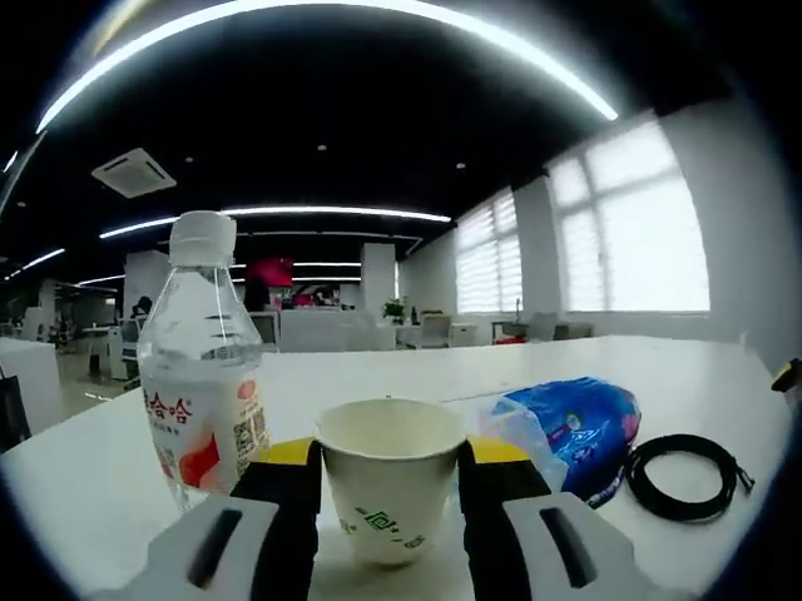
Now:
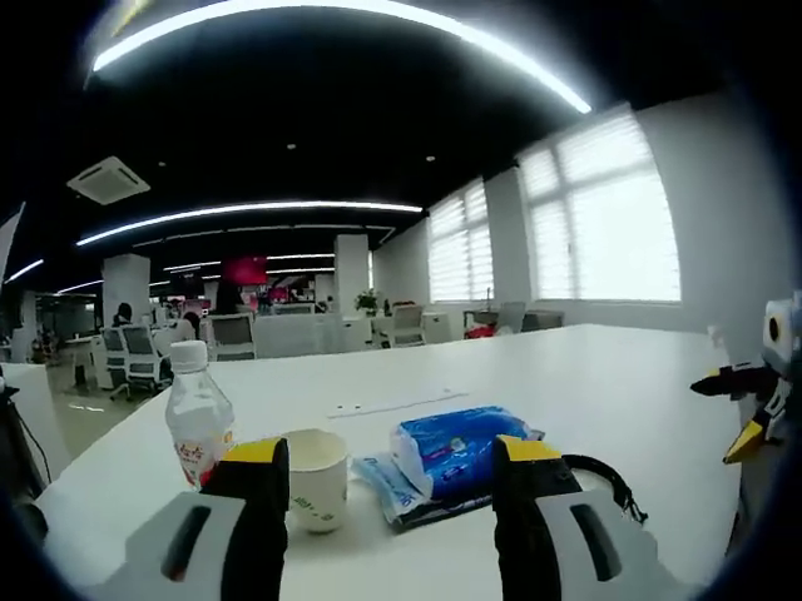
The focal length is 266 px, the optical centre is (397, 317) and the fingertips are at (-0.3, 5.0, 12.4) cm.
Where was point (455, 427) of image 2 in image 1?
[573, 398]
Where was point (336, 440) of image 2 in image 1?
[436, 413]
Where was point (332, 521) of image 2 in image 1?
[417, 549]
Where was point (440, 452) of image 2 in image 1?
[560, 432]
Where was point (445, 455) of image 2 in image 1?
[565, 435]
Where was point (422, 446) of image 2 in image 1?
[543, 422]
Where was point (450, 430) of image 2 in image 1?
[568, 401]
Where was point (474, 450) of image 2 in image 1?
[596, 426]
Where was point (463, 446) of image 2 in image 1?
[579, 424]
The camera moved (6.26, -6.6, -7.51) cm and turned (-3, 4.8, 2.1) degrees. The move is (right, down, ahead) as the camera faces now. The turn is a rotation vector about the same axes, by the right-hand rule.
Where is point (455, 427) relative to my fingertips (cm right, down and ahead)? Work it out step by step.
Same point in image 1: (573, 398)
Lens distortion: too large to triangulate
Estimated depth: about 25.8 cm
Right of the camera: about 6.1 cm
Down from the camera: about 11.5 cm
From the fingertips = (right, down, depth) - fingertips = (6.1, 11.5, 25.8) - (-0.3, 5.0, 12.4) = (6.4, 6.5, 13.4) cm
Between the fingers? no
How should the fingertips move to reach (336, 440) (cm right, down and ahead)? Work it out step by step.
Same point in image 1: (436, 413)
Lens distortion: too large to triangulate
Estimated depth: about 21.7 cm
Right of the camera: about -5.5 cm
Down from the camera: about 11.0 cm
From the fingertips = (right, down, depth) - fingertips = (-5.5, 11.0, 21.7) - (-0.3, 5.0, 12.4) = (-5.2, 6.0, 9.3) cm
Between the fingers? no
